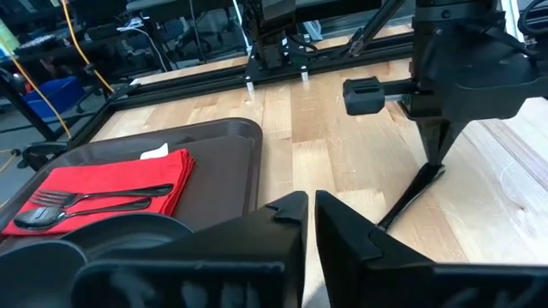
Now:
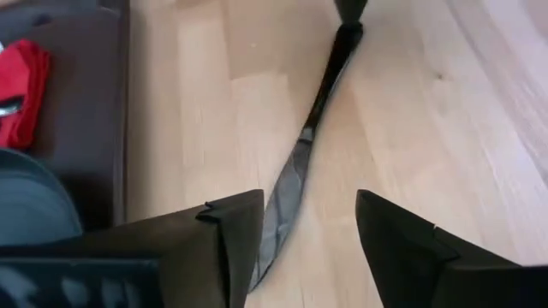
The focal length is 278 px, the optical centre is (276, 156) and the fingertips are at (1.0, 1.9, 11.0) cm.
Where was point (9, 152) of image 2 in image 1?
[159, 216]
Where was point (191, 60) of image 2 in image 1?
[303, 176]
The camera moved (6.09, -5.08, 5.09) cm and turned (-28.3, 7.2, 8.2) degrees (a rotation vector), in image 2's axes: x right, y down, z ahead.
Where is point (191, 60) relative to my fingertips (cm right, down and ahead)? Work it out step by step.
Same point in image 1: (303, 176)
Lens distortion: small
Corrected for the turn = (303, 176) rotated by (28.3, -7.2, -8.2) degrees = (260, 30)
Shift in x = 260 - 191 = 69 px
Pixels from centre = 260 - 276 = -16 px
Depth = (focal length · move right - pixels from centre · move ahead) / shift = (278 · 6.09 - (-16) · 5.09) / 69 = (1693.02 - (-81.44)) / 69 = 1774.46 / 69 = 25.7 cm
Right of the camera = (x - centre x) · depth / focal length = (191 - 276) · 25.7 / 278 = -7.9 cm
Down from the camera = (y - centre y) · depth / focal length = (60 - 156) · 25.7 / 278 = -8.9 cm
From the fingertips = (right, down, depth) - fingertips = (-7.9, -8.9, 25.7) - (1.0, 1.9, 11.0) = (-8.9, -10.8, 14.7) cm
Would closing now pinch that exact spot? no
